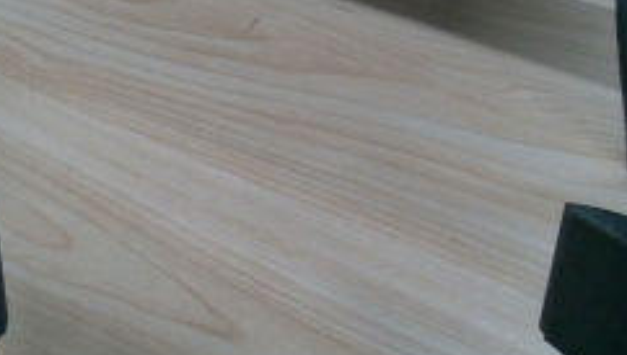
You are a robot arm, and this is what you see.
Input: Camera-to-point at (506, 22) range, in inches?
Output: 7.9 inches.
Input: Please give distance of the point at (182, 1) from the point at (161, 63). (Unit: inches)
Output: 1.3 inches.
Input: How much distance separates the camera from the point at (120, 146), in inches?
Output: 4.6 inches.
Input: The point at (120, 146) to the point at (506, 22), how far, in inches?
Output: 5.5 inches.
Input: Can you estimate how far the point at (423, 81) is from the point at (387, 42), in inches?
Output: 0.8 inches.
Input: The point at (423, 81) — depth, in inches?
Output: 6.4 inches.
